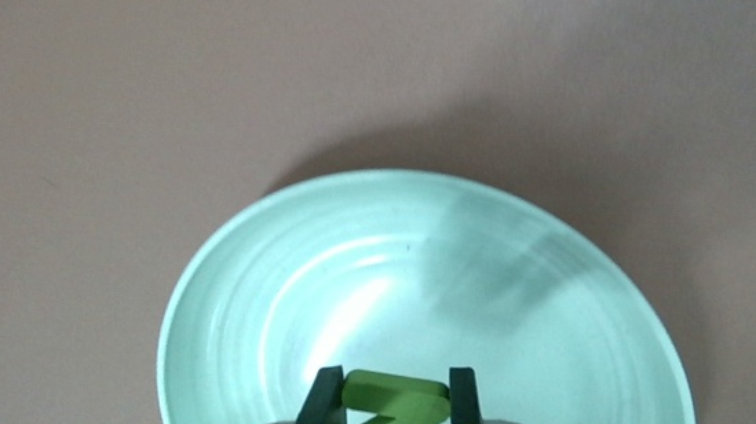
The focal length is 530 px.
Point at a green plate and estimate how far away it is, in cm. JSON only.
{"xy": [393, 271], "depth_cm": 20.0}
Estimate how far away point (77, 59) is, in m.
0.207
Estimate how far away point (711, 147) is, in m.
0.174
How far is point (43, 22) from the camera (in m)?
0.206
